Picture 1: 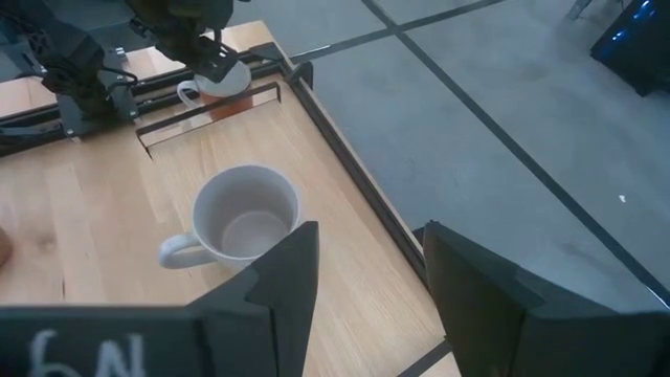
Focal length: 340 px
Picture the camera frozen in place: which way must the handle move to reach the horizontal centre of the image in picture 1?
right
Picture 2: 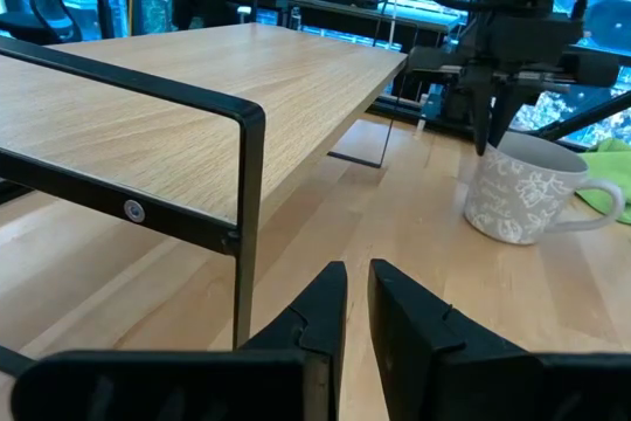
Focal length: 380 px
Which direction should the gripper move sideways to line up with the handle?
right
